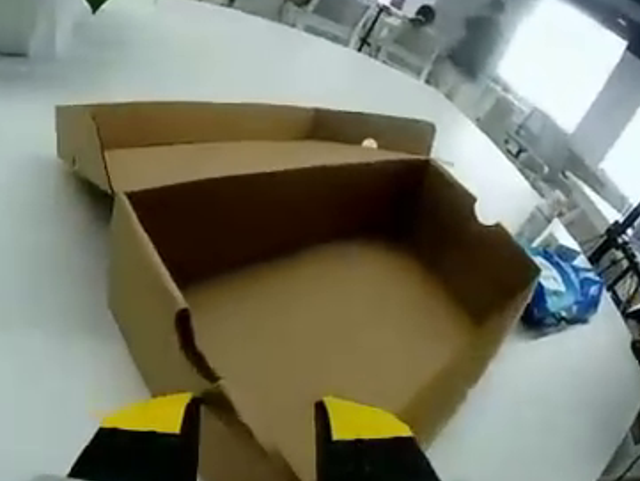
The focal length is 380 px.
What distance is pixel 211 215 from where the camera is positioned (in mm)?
191

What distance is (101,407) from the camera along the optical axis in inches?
6.07

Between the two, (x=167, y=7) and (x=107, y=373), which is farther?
(x=167, y=7)

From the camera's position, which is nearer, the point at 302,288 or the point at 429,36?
the point at 302,288

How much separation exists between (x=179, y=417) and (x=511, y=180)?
94.8 cm

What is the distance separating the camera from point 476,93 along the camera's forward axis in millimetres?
3533

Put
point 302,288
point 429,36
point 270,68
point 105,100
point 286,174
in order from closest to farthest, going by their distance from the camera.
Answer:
point 286,174, point 302,288, point 105,100, point 270,68, point 429,36

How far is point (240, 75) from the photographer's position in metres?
0.52

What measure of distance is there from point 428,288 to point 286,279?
0.15 metres

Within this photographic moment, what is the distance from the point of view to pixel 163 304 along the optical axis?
0.12 meters

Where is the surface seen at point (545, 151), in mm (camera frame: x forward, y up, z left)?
(3584, 939, -2582)

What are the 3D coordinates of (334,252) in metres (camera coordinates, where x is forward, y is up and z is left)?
(0.308, -0.010, -0.012)

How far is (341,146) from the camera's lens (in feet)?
1.19

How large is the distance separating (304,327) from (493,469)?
0.665 feet

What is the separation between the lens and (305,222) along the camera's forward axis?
10.49 inches

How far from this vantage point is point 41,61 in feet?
1.08

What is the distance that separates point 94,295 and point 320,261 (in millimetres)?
165

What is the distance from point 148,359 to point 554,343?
47.6 cm

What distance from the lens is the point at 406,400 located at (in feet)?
0.74

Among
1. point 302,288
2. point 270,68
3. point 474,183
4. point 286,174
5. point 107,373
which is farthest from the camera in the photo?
point 474,183

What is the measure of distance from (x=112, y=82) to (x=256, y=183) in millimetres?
300

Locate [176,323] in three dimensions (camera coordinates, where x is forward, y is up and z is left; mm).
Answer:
(118, -29, 48)
